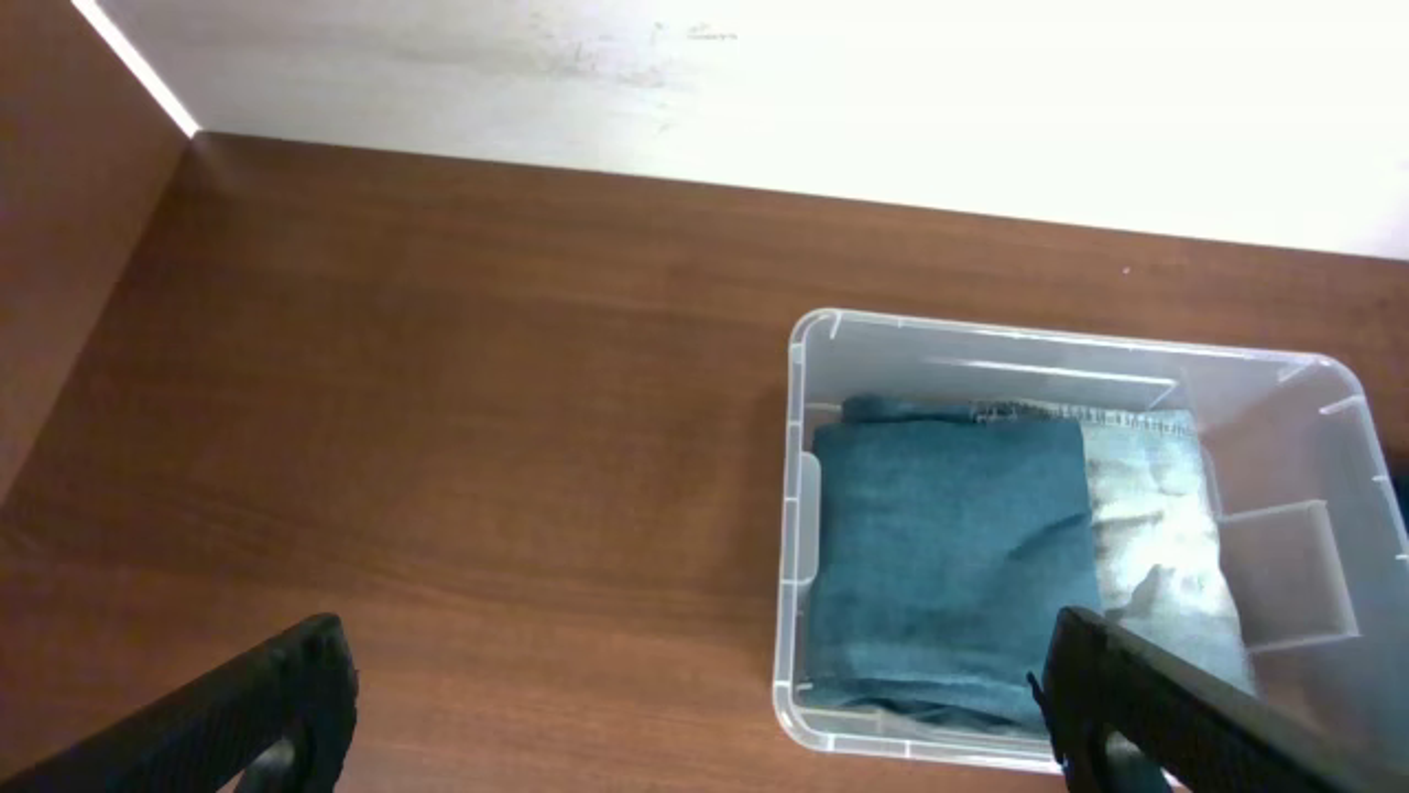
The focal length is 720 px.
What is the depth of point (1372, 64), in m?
0.51
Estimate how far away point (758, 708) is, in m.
0.52
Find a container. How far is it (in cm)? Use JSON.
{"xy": [1300, 476], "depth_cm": 51.0}
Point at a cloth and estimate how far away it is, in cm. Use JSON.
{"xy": [956, 551], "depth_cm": 47.9}
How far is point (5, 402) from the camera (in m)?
0.56
